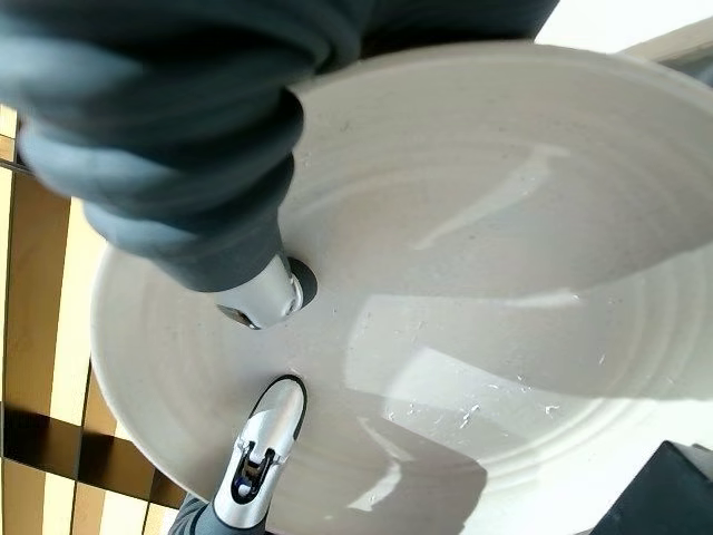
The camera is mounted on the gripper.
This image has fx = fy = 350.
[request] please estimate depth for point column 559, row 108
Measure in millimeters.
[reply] 88
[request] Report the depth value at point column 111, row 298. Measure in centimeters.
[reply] 11.0
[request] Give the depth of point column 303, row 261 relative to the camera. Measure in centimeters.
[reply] 13.2
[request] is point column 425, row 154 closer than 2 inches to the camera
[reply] No
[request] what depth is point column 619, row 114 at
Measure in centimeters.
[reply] 8.6
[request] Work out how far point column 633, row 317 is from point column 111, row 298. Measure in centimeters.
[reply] 18.5
